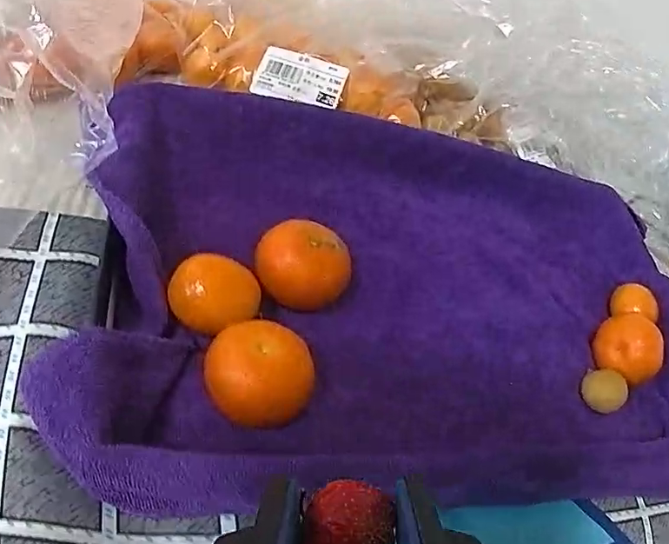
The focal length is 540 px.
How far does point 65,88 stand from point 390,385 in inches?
8.62

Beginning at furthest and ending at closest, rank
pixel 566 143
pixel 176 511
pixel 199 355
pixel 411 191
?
pixel 566 143 → pixel 411 191 → pixel 199 355 → pixel 176 511

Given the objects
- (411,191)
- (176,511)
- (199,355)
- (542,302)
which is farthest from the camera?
(411,191)

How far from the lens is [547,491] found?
199 mm

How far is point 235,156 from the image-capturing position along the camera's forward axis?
0.278m

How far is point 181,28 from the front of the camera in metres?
0.332

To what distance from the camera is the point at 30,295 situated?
19.8 centimetres

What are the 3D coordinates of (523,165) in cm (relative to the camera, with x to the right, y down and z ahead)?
(12.4, -7.4, 33.6)

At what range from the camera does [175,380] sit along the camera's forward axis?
0.625 ft

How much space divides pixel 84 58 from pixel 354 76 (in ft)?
0.569

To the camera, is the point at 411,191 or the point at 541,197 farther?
the point at 541,197

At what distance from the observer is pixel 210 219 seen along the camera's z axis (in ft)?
0.834

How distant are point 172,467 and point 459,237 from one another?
0.221 metres

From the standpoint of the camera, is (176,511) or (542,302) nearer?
(176,511)

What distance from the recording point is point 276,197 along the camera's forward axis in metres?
0.279

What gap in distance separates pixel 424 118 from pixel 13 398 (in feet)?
1.045

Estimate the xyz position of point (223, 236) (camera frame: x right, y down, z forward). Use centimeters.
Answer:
(-5.2, -1.7, 24.9)

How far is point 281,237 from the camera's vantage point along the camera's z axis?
0.722ft

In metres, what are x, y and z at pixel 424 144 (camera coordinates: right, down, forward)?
(0.053, -0.078, 0.315)

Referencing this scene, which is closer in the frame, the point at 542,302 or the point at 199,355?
the point at 199,355

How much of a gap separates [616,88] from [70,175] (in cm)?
40.1

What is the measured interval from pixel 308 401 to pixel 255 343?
30mm

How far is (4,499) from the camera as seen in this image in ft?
0.470
